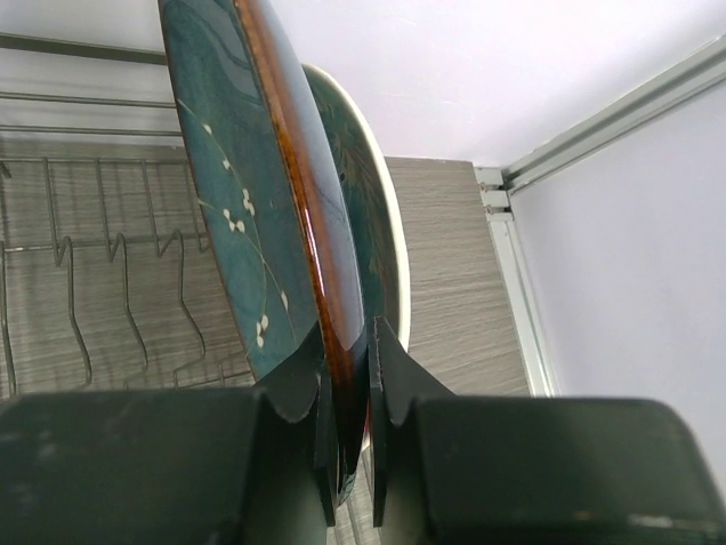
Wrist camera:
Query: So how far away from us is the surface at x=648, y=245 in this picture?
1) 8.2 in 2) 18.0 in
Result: 2)
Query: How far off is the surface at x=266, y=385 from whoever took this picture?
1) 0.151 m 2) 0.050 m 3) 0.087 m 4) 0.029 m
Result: 3)
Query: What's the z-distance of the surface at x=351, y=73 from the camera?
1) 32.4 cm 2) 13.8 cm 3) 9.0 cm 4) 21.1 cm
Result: 1)
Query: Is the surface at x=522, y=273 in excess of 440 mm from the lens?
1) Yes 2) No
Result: 1)
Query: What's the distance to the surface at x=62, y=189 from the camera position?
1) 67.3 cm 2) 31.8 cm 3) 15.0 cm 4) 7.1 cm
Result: 2)
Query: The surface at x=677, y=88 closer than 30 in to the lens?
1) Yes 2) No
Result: 1)
